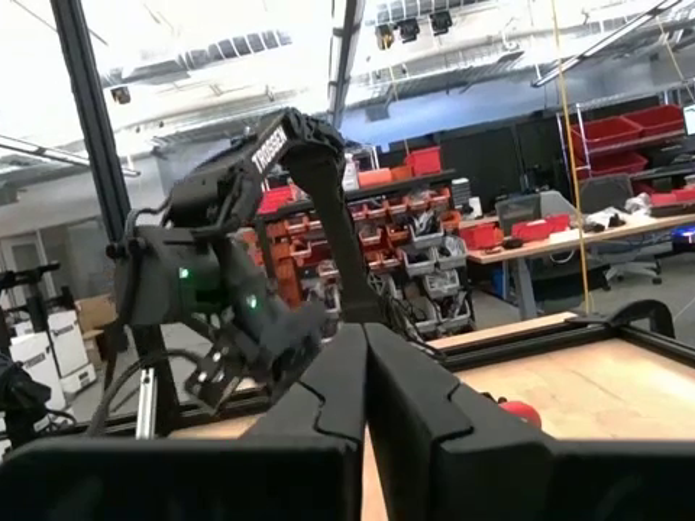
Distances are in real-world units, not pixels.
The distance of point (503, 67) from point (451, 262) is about 11 ft.
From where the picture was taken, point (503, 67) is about 16 ft away.
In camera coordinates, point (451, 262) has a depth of 7 ft.
